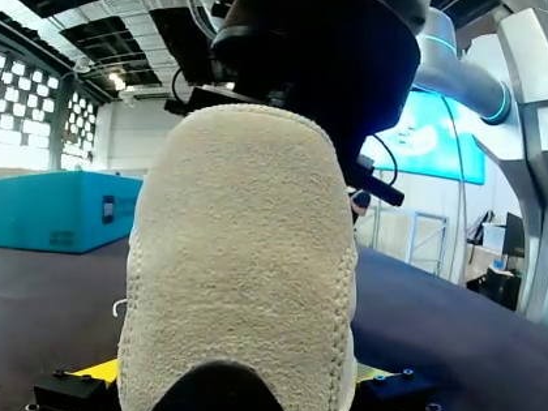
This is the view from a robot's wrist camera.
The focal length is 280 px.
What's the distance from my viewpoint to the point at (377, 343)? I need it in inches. 7.5
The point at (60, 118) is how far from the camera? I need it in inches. 195.2
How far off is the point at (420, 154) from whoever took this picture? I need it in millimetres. 1791
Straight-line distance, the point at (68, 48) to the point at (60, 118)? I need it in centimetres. 182.7
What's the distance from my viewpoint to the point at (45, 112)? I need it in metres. 4.618
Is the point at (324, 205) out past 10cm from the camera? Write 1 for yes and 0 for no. 0
